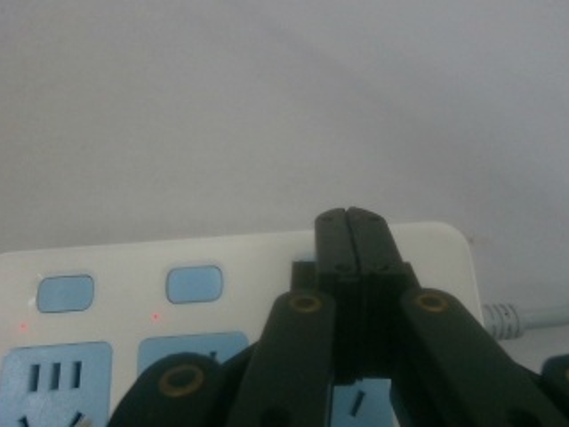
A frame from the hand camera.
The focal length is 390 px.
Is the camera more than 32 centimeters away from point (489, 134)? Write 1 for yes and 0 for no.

0

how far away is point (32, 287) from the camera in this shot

13.2 centimeters

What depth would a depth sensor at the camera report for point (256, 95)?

18.0 centimeters

